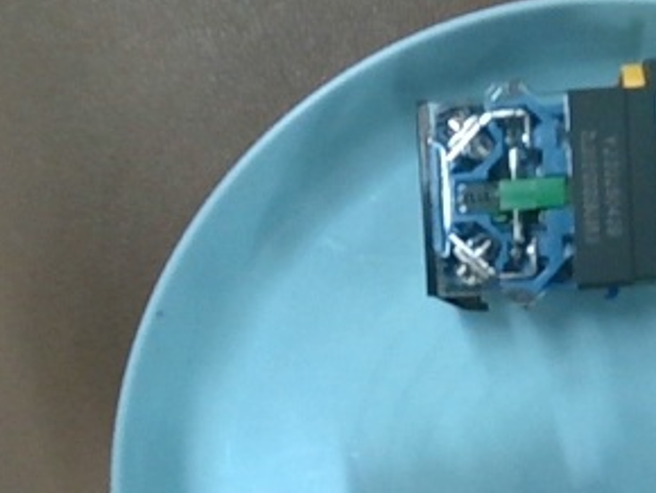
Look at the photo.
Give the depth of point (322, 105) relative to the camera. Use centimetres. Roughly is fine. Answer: 16 cm
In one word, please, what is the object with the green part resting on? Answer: Plate
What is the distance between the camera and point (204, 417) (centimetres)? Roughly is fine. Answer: 18 cm
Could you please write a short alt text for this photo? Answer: An electrical switch component sits on a pale blue plate.
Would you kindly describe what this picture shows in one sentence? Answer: A blue and dark grey electrical component with a green part and metal contacts lies on a light blue plate, which rests on a brown surface.
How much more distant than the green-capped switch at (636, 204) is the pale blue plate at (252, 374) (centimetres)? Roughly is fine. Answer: 4 cm
